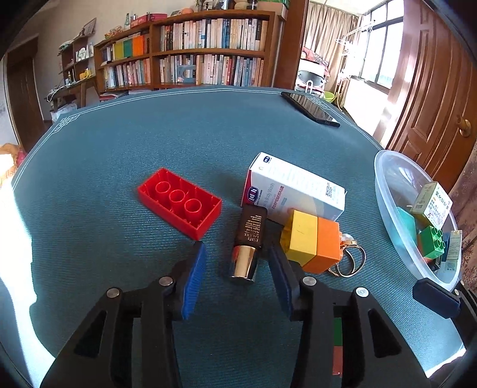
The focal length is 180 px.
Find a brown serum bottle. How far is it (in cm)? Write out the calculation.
Location: (250, 231)
Endpoints: (234, 240), (261, 246)
Span in pixels = sqrt((261 - 234)^2 + (246 - 240)^2) = 28 px
Actual span: about 1.8 cm
Depth = focal length * actual span / span in pixels = 180 * 1.8 / 28 = 11.6 cm
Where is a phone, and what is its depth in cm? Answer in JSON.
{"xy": [300, 101], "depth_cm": 36.3}
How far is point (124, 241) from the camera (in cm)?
12.3
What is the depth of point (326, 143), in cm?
25.5
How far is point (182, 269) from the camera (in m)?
0.089
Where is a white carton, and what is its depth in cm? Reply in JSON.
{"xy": [279, 186], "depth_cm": 12.3}
